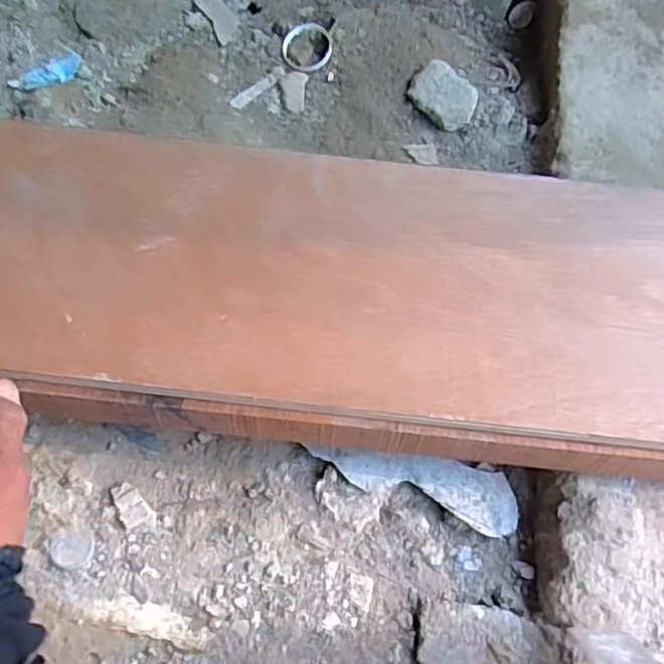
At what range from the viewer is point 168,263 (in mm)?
485

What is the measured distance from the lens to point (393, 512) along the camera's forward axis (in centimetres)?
49.6

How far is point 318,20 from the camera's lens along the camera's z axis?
0.693 metres

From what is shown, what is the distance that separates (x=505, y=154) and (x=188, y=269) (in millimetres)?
343

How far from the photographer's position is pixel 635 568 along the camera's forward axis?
455mm

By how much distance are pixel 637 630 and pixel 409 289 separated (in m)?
0.291

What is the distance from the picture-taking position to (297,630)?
1.503ft

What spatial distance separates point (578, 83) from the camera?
62.0 cm

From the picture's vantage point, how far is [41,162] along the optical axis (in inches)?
21.05

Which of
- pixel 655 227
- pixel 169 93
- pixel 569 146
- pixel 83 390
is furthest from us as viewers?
pixel 169 93

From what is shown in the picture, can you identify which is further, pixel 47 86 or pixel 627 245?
pixel 47 86

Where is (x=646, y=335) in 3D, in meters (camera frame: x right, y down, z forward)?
(0.236, 0.003, 0.472)

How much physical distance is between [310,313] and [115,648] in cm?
27.6

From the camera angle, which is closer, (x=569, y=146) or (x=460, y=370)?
(x=460, y=370)

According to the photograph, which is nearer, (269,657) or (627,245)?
(269,657)

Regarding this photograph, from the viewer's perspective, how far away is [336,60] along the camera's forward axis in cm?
68.1

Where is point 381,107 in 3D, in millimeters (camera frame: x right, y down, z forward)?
(52, -234, 653)

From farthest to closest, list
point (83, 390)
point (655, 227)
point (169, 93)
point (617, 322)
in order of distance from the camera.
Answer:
1. point (169, 93)
2. point (655, 227)
3. point (617, 322)
4. point (83, 390)

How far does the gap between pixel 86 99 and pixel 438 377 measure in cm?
46.8

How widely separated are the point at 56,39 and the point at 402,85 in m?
0.377

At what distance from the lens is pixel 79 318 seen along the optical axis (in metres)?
0.454

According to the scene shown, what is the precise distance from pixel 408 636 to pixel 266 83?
54.5cm

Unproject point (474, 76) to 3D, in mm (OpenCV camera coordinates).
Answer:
(153, -275, 677)
